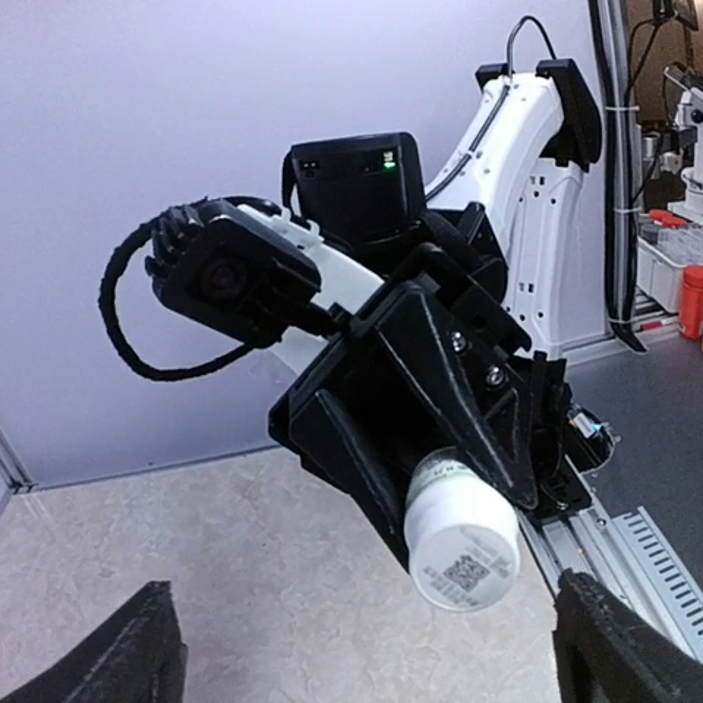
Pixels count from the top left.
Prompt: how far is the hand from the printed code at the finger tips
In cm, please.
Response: 2.6

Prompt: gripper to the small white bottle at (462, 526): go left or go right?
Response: right

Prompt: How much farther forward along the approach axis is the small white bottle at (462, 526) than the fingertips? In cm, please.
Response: 1.6

